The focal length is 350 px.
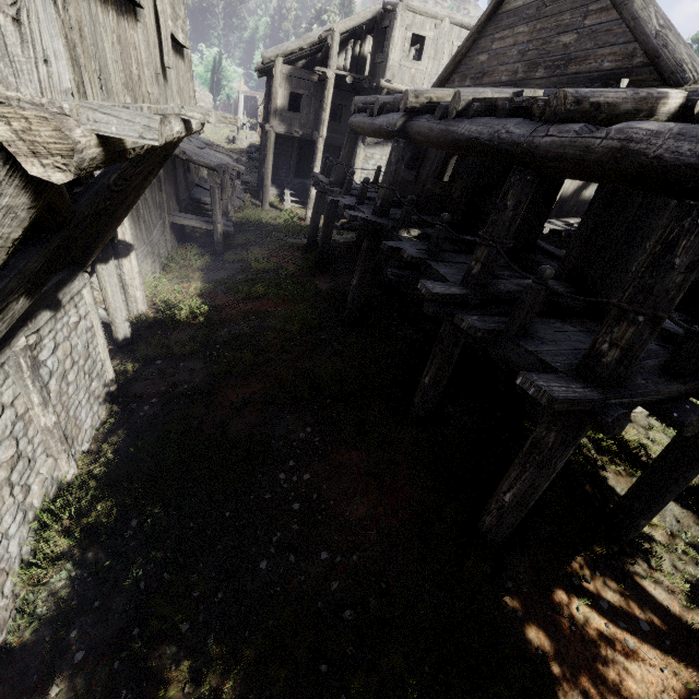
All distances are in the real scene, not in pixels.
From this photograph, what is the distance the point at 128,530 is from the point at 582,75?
11.1 m

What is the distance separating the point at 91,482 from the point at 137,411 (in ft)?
5.66

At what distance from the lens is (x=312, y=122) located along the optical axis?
20672mm

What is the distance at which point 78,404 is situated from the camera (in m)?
6.36

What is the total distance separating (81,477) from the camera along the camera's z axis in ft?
19.5

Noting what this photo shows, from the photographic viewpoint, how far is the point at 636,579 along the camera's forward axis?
17.2ft

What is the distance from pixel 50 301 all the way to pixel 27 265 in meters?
2.32

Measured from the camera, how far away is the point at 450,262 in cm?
671

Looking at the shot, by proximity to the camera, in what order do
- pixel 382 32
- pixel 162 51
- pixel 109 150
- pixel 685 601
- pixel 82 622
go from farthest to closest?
pixel 382 32, pixel 685 601, pixel 82 622, pixel 162 51, pixel 109 150

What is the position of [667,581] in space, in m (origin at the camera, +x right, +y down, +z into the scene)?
(4.84, 3.53, 5.31)

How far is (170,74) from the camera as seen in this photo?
13.6ft

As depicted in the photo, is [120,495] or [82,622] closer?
[82,622]

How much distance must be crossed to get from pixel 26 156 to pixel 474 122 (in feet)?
20.4

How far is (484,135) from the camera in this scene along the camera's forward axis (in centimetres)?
547

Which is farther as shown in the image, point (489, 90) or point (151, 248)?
point (151, 248)

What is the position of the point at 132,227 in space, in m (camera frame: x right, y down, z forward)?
(-7.02, -3.94, 11.32)

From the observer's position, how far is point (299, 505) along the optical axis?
17.8 ft

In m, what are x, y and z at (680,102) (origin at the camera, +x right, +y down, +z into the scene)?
(4.60, -3.43, 4.85)

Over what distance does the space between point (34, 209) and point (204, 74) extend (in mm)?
53385

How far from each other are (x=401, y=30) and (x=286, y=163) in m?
10.3

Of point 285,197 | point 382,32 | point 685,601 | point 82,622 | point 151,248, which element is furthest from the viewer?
point 285,197

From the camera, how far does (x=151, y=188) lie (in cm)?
1310

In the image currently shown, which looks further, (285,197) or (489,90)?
(285,197)
